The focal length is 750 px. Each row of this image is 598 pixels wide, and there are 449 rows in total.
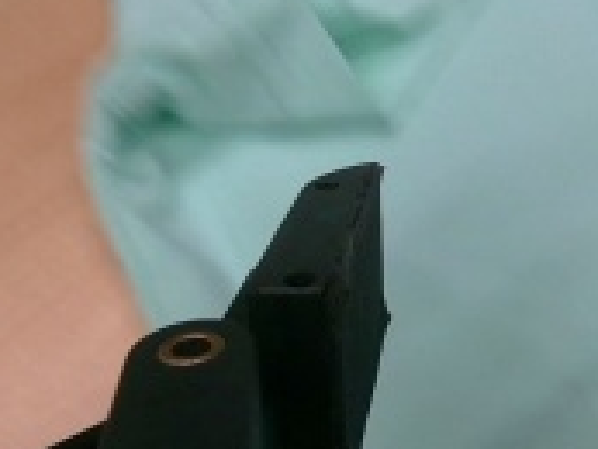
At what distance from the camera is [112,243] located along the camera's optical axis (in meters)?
0.183

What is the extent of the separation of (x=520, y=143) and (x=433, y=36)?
0.041 m

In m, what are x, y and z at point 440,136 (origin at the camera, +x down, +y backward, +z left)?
(-0.022, -0.183, -0.035)

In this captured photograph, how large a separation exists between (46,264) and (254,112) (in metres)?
0.059

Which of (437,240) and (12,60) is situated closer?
(437,240)

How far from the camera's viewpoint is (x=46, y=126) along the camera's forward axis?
0.663 ft

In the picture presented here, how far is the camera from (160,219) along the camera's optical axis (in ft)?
0.603

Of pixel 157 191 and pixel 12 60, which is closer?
pixel 157 191

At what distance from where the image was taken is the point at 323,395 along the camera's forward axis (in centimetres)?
7.9

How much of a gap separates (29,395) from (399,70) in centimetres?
11.2

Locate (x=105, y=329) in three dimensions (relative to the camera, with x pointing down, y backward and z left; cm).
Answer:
(2.2, -17.2, 4.0)

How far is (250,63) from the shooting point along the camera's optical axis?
0.201 metres

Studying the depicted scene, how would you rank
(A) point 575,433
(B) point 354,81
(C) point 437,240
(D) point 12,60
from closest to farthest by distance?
(A) point 575,433
(C) point 437,240
(B) point 354,81
(D) point 12,60

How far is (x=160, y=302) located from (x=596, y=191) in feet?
0.334

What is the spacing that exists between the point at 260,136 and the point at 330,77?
0.078 ft

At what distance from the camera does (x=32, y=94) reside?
208mm

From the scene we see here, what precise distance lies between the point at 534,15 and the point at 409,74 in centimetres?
4.0

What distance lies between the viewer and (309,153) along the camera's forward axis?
0.186m

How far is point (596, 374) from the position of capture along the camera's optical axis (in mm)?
148

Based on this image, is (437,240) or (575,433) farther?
(437,240)

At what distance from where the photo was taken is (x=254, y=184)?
0.184m

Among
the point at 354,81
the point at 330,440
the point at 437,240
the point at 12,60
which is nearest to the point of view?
the point at 330,440

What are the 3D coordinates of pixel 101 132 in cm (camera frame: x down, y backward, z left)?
(-2.2, -19.9, 4.7)
